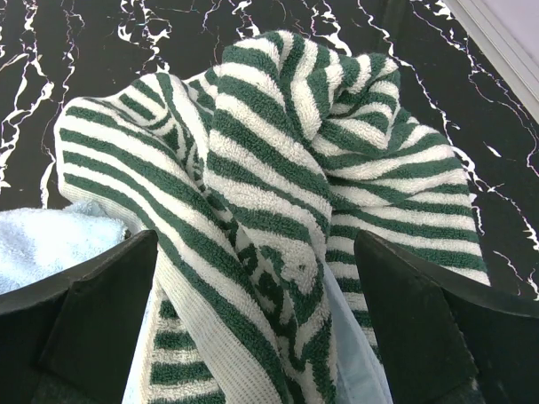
**Question:** Which way must the striped towel at (257, 162) move to reach the pale blue towel at (362, 381), left or right?
**Answer:** Right.

**Question:** Toward the pale blue towel at (362, 381), does the striped towel at (257, 162) need to move up or down in the image?
**Answer:** Down.

**Question:** In the direction the gripper is pointing, would moving 10 millimeters leave the fingertips short of the striped towel at (257, 162)?
**Answer:** Yes.

